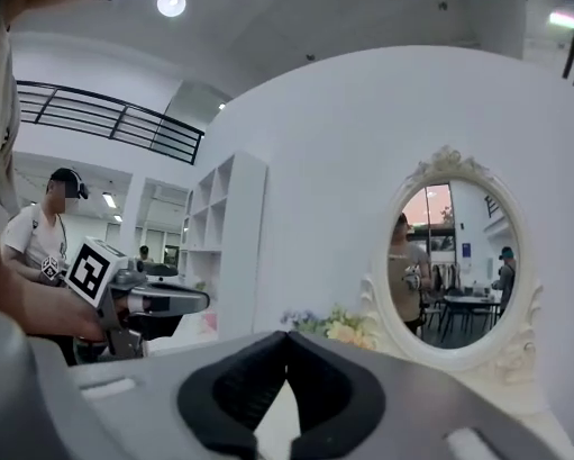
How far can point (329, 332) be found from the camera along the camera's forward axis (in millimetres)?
532

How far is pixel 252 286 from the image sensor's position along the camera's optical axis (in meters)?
1.037

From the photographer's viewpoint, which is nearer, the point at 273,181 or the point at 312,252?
the point at 312,252

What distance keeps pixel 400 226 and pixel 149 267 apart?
2.431 metres

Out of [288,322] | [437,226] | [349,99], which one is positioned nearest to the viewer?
[437,226]

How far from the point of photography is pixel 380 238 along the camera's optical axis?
57.8 centimetres

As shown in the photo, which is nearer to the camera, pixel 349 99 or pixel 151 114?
pixel 349 99

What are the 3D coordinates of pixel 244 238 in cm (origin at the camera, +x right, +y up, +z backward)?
(-27.3, -5.5, -104.9)

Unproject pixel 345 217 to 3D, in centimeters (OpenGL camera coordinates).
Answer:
(25.9, 5.7, -72.6)

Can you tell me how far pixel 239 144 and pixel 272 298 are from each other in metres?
1.606

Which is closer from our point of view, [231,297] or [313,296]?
[313,296]

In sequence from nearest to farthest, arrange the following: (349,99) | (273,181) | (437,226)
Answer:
(437,226) → (349,99) → (273,181)

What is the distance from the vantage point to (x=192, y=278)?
1349 mm

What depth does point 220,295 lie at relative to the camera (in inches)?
34.74

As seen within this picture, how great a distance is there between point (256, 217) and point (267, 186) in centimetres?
24.7

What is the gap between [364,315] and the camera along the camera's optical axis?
54.0 cm

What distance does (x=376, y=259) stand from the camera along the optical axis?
1.862 ft

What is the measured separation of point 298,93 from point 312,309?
1.568 m

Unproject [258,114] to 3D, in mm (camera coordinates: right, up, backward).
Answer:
(-286, 1215, -1580)

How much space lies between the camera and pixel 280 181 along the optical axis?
1102 mm

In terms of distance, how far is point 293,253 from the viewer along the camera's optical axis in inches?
35.05

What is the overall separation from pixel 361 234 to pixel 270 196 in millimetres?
687

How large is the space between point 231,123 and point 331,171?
1.986 meters
